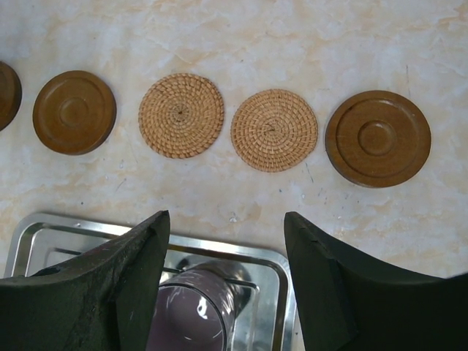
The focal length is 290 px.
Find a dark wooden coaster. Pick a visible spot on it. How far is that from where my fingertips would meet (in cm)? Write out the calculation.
Where the fingertips would meet: pixel (226, 216), depth ≈ 14.9 cm
Dark wooden coaster: pixel (377, 138), depth ≈ 31.6 cm
Ahead = object depth − fingertip depth = 31.6 − 14.9 = 16.7 cm
Right of the fingertips ≈ 16.3 cm
Down from the fingertips ≈ -6.4 cm
Total distance = √(ahead² + right² + down²) = √(16.7² + 16.3² + (-6.4)²) = 24.2 cm
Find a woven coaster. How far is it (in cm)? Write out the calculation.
Position in the image: (273, 128)
Edges: (235, 149), (312, 111)
Apparent span = √((312 − 235)² + (149 − 111)²) = 86 px
Actual span ≈ 9.9 cm
Distance from the camera = focal length × actual span / apparent span = 290 × 9.9 / 86 = 33.4 cm
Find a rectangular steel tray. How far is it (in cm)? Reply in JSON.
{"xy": [46, 240], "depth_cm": 35.3}
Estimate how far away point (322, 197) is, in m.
0.321
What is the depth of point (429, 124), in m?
0.316
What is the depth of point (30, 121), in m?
0.376
